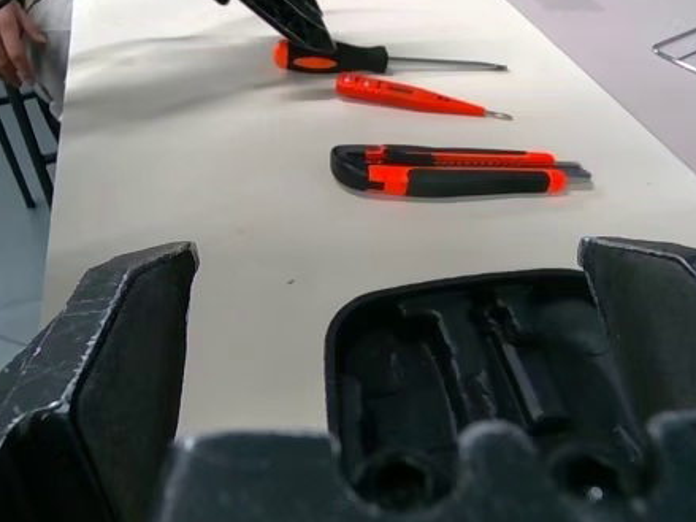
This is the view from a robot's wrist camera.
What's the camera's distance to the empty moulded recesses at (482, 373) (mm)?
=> 262 mm or so.
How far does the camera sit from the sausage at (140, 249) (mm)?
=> There isn't a sausage in this view.
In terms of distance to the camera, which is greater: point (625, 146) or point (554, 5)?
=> My answer is point (554, 5).
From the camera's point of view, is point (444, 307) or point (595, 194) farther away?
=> Point (595, 194).
